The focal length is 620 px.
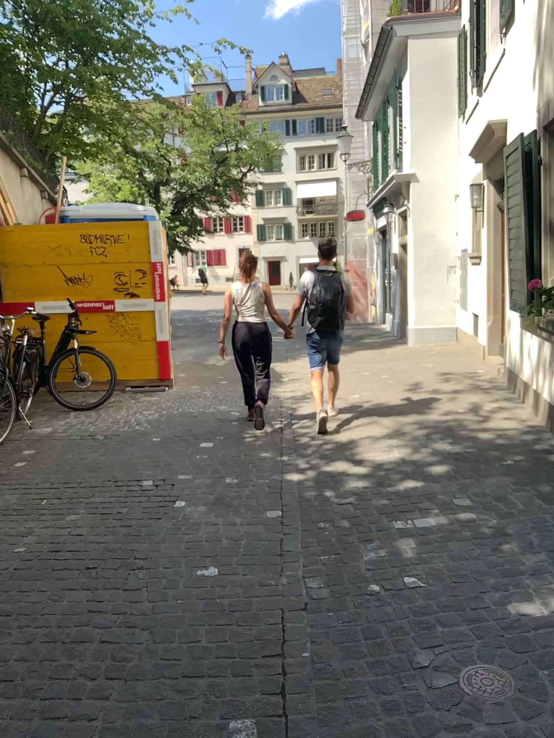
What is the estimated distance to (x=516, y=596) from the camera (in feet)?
8.58

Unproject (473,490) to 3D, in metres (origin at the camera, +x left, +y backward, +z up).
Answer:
(-1.21, -3.83, -0.76)

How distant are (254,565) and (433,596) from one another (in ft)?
2.96

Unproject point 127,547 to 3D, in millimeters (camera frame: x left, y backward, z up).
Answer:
(811, -3322, -971)

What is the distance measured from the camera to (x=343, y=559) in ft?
10.2

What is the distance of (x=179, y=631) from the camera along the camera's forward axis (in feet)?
8.35

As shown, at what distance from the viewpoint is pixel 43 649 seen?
2.44m

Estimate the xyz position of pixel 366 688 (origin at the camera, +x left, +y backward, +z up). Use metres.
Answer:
(-0.31, -2.15, -1.12)

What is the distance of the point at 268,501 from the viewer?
3.97 m

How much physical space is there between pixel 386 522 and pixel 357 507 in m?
0.29

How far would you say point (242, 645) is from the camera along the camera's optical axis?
244 centimetres

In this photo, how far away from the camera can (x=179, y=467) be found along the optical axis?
469 cm

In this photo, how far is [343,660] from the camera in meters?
2.31

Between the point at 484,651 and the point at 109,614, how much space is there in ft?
5.06

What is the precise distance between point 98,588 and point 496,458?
2821mm

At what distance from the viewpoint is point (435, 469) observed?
4.29 m
